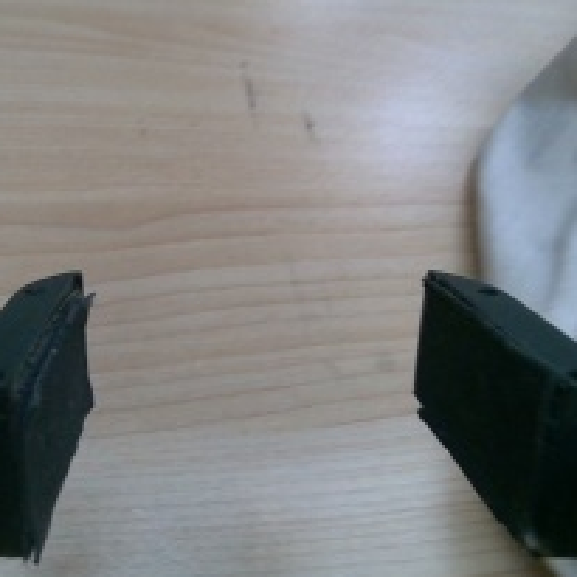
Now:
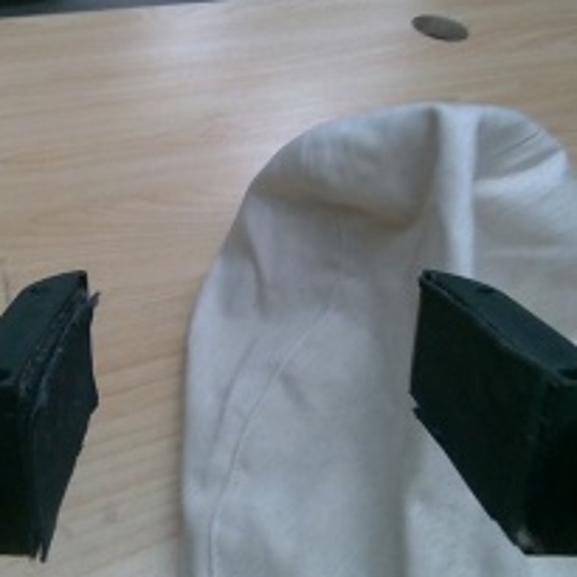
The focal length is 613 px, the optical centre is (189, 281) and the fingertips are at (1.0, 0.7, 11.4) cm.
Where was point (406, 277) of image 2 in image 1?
out of view
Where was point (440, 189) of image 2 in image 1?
out of view
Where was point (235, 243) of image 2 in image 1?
[554, 82]
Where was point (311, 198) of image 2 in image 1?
out of view
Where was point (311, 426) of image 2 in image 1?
out of view
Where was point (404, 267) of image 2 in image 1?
out of view
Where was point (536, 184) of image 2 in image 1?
out of view
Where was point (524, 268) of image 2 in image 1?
out of view
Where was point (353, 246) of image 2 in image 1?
out of view
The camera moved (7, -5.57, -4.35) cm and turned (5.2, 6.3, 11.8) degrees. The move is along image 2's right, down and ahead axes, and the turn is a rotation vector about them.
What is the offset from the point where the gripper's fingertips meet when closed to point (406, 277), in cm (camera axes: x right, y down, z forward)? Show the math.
Same point in image 1: out of view, so can't triangulate
Estimated depth ≈ 21.8 cm
Right of the camera = (x − centre x) × depth / focal length = (406 − 189) × 21.8 / 613 = 7.7 cm
Down from the camera = (y − centre y) × depth / focal length = (277 − 281) × 21.8 / 613 = -0.1 cm
From the fingertips = (right, down, depth) − fingertips = (7.7, -0.1, 21.8) − (1.0, 0.7, 11.4) = (6.7, -0.8, 10.4) cm
Between the fingers? no
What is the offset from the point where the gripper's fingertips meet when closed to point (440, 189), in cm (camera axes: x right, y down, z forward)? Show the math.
Same point in image 1: out of view, so can't triangulate
Estimated depth ≈ 18.6 cm
Right of the camera = (x − centre x) × depth / focal length = (440 − 189) × 18.6 / 613 = 7.6 cm
Down from the camera = (y − centre y) × depth / focal length = (189 − 281) × 18.6 / 613 = -2.8 cm
From the fingertips = (right, down, depth) − fingertips = (7.6, -2.8, 18.6) − (1.0, 0.7, 11.4) = (6.6, -3.5, 7.2) cm
Between the fingers? no
